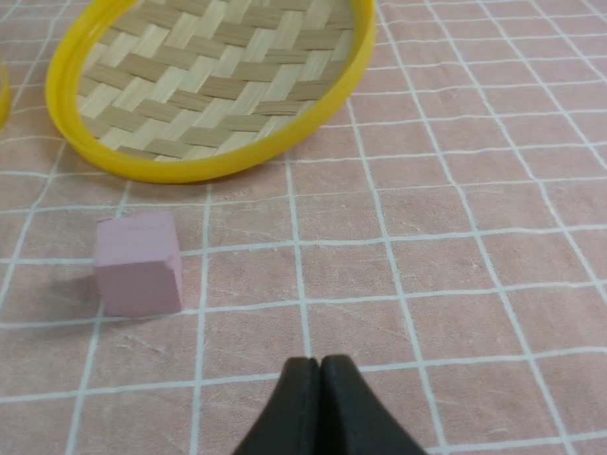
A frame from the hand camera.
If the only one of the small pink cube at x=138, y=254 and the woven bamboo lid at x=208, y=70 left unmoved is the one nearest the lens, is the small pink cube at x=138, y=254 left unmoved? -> yes
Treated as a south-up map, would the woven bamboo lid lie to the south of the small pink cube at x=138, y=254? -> yes
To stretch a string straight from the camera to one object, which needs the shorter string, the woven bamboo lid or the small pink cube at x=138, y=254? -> the small pink cube
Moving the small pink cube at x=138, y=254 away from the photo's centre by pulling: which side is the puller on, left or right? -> left
